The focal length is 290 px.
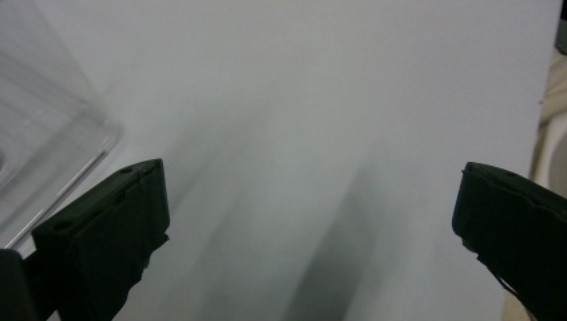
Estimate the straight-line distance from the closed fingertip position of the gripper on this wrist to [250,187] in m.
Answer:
0.037

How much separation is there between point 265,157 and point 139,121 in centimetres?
6.3

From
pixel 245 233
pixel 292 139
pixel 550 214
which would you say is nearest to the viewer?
pixel 550 214

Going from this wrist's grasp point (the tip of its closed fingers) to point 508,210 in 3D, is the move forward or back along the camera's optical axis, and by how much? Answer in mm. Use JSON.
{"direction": "back", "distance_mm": 41}

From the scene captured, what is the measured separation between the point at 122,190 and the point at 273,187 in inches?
3.02

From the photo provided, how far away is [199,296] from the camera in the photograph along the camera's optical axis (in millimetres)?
115

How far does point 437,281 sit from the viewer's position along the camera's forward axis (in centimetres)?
13.2

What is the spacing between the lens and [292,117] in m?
0.155

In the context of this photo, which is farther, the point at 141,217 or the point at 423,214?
the point at 423,214

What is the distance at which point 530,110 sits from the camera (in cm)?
18.3

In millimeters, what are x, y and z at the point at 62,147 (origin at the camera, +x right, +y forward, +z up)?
(-100, 129, 6)

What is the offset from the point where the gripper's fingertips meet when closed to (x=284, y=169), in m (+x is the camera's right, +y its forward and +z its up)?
(-0.010, 0.030, -0.002)

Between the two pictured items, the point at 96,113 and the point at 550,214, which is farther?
the point at 96,113

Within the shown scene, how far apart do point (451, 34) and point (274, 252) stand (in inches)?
7.51

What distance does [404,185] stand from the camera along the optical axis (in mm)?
149

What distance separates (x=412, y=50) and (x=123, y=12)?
17.8 centimetres

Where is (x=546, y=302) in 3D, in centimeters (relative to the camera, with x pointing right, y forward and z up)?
(5.8, 6.3, -3.1)

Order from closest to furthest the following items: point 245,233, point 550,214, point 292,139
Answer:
point 550,214 < point 245,233 < point 292,139

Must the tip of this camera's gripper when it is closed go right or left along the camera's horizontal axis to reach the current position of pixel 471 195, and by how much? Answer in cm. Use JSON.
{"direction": "right", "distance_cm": 4.3}

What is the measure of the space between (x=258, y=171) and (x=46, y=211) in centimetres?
9.0

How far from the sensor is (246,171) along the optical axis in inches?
5.46

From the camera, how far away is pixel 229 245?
124 millimetres

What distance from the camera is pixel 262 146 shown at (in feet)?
0.476

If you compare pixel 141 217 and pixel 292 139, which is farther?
pixel 292 139

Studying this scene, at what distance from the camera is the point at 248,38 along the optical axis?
0.172 m

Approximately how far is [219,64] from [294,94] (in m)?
0.045

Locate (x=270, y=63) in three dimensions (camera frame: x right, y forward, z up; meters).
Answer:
(-0.007, 0.166, 0.056)
